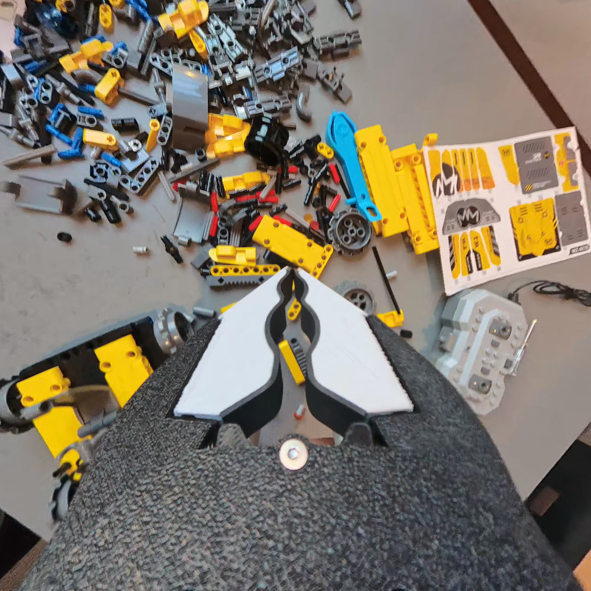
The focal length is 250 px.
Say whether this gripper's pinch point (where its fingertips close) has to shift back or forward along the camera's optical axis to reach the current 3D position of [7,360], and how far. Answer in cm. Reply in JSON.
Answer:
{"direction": "forward", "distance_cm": 3.3}

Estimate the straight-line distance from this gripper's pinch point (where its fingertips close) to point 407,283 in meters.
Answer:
0.131

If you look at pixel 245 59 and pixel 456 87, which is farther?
pixel 456 87

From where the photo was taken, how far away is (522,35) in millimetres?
239

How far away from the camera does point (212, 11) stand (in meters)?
0.190

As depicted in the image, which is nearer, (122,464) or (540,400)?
(122,464)

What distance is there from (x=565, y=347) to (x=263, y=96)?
1.252 feet

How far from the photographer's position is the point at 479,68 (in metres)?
0.234

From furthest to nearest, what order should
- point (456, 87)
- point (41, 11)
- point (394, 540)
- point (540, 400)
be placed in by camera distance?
point (540, 400)
point (456, 87)
point (41, 11)
point (394, 540)

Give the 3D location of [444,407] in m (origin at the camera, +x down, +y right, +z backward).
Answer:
(0.029, 0.039, -0.065)

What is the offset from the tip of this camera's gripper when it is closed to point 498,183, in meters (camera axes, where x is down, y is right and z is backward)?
(-0.094, 0.197, -0.087)

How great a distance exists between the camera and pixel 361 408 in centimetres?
6.5

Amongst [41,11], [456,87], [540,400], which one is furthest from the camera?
[540,400]

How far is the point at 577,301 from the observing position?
25.9cm

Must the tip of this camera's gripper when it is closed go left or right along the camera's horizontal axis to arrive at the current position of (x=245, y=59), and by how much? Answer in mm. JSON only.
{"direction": "left", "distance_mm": 40}

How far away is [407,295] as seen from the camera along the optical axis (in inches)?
9.13

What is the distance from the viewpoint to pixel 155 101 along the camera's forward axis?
19.3 cm

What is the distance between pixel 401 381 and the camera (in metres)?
0.072

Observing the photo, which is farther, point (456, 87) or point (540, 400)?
point (540, 400)

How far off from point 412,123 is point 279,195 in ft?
0.464

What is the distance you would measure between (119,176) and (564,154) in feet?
1.354

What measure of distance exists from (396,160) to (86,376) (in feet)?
0.926

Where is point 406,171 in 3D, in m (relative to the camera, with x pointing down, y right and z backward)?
(-0.106, 0.095, -0.213)

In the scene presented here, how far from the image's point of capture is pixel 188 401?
0.217 ft

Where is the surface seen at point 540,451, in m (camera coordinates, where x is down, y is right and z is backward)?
(0.163, 0.256, -0.259)

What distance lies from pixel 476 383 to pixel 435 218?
141 millimetres

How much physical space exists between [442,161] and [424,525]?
25.5 cm
